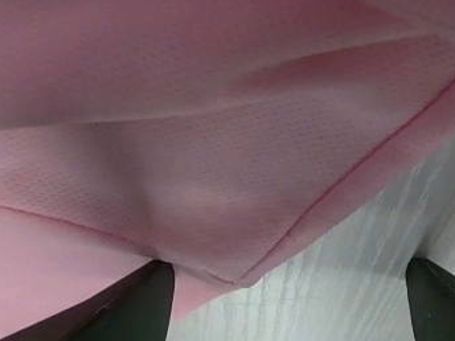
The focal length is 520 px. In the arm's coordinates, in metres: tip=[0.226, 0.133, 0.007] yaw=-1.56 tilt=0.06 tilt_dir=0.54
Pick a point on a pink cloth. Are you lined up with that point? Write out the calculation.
Pink cloth: pixel (124, 77)
Going straight down, the gripper lands at: (287, 267)
Gap right in the picture ≈ -0.029 m
Gap up in the picture ≈ 0.068 m
Picture right, in the arm's axes = (cos(yaw), sin(yaw)) = (cos(-1.56), sin(-1.56)) = (0.011, -1.000)
Picture up, in the arm's axes = (-sin(yaw), cos(yaw)) = (1.000, 0.011)
Move = gap right × picture right + gap up × picture up = -0.029 × (0.011, -1.000) + 0.068 × (1.000, 0.011) = (0.068, 0.030) m
Target = tip + move = (0.226, 0.133) + (0.068, 0.030) = (0.294, 0.163) m
Length of the move = √(0.068² + 0.030²) = 0.074 m
Lined up (within 0.02 m)? 0.074 ≥ 0.02, so no
